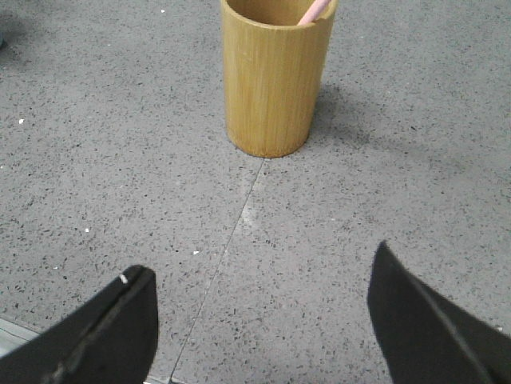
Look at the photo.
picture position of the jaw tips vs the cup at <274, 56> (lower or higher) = lower
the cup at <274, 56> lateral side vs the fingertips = right
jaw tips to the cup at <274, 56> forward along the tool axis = 0.183 m
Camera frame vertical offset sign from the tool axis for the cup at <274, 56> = up
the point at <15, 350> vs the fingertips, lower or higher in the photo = lower
